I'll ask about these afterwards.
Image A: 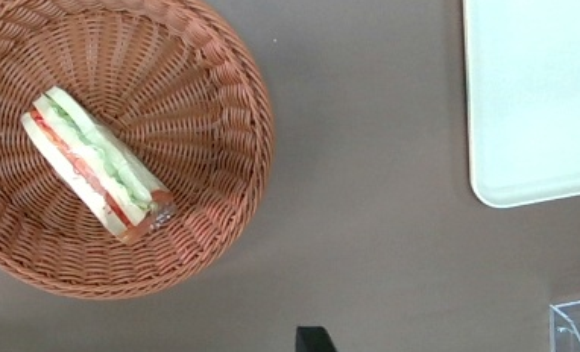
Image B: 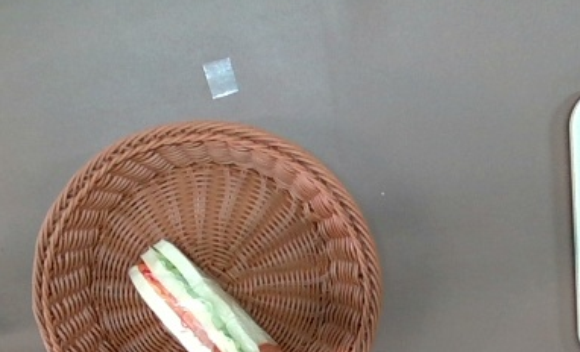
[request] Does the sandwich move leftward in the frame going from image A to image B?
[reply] No
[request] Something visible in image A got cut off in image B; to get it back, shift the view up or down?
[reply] Down
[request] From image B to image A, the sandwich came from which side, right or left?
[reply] Right
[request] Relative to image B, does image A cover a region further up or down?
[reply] Down
